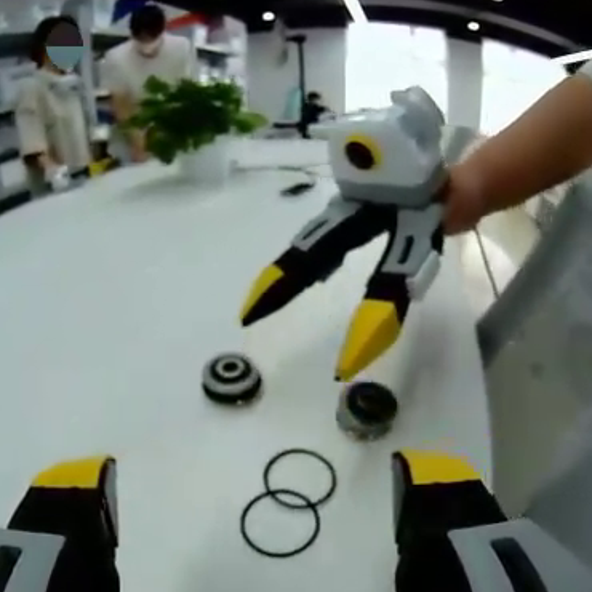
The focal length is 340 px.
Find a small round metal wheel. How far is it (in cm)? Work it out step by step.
Location: (231, 380)
Edge pixels: (202, 378), (260, 378)
Apparent size = 260 − 202 = 58 px
Real size ≈ 4.1 cm
Distance = focal length × real size ÷ apparent size = 340 × 4.1 ÷ 58 = 24.0 cm
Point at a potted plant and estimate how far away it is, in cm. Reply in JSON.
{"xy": [188, 117], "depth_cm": 73.3}
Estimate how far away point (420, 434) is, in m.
0.20
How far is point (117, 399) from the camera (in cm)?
24.2
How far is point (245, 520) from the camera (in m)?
0.16
